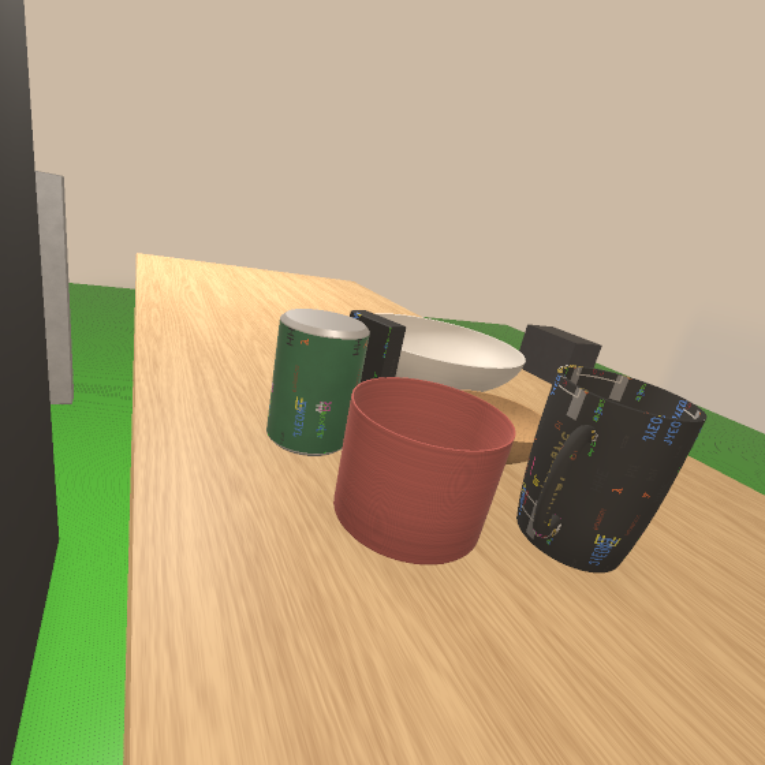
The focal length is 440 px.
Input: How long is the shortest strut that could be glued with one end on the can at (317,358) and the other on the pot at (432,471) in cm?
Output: 3
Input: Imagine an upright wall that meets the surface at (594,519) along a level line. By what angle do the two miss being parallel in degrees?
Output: 5
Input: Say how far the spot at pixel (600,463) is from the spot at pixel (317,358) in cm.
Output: 21
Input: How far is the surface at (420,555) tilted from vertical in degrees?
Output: 1
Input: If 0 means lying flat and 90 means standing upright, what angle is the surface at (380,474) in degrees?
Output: 89
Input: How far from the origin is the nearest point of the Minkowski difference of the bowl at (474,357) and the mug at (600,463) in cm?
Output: 15
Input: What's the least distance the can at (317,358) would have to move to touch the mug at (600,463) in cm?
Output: 14
